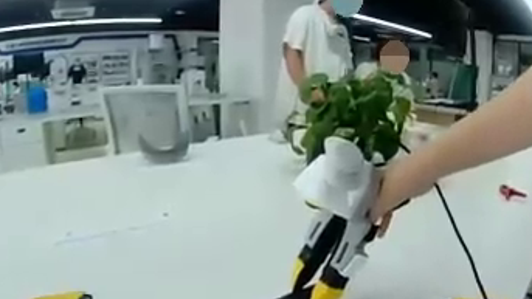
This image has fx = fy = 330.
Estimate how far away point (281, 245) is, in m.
0.524
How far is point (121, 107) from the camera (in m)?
1.364
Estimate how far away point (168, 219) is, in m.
0.610
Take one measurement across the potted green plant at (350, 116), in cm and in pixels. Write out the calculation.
True span ~ 33.1 cm
Endpoints: (292, 116), (407, 116)
Apparent span = 407 - 292 = 115 px
